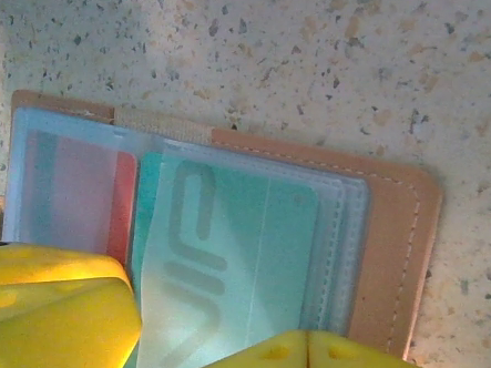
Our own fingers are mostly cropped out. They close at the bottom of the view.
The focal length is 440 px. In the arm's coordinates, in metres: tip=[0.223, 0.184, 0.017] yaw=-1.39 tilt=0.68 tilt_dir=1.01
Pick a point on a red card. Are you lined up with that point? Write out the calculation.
Red card: pixel (80, 193)
Going straight down, the gripper lands at: (329, 338)
Offset right in the picture ≈ -0.086 m
Offset up in the picture ≈ 0.034 m
Picture right, in the arm's axes = (cos(yaw), sin(yaw)) = (cos(-1.39), sin(-1.39)) = (0.180, -0.984)
Picture up, in the arm's axes = (-sin(yaw), cos(yaw)) = (0.984, 0.180)
Move = offset right × picture right + offset up × picture up = -0.086 × (0.180, -0.984) + 0.034 × (0.984, 0.180) = (0.018, 0.091) m
Target = tip + move = (0.223, 0.184) + (0.018, 0.091) = (0.241, 0.275) m
Distance to move = √(0.018² + 0.091²) = 0.093 m
Lined up (within 0.02 m)? 0.093 ≥ 0.02, so no
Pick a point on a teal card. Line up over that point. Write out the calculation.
Teal card: pixel (246, 255)
Going straight down, the gripper lands at: (329, 338)
Offset right in the picture ≈ -0.019 m
Offset up in the picture ≈ 0.020 m
Picture right, in the arm's axes = (cos(yaw), sin(yaw)) = (cos(-1.39), sin(-1.39)) = (0.180, -0.984)
Picture up, in the arm's axes = (-sin(yaw), cos(yaw)) = (0.984, 0.180)
Move = offset right × picture right + offset up × picture up = -0.019 × (0.180, -0.984) + 0.020 × (0.984, 0.180) = (0.016, 0.022) m
Target = tip + move = (0.223, 0.184) + (0.016, 0.022) = (0.239, 0.206) m
Distance to move = √(0.016² + 0.022²) = 0.027 m
Lined up already (within 0.02 m)? 0.027 ≥ 0.02, so no
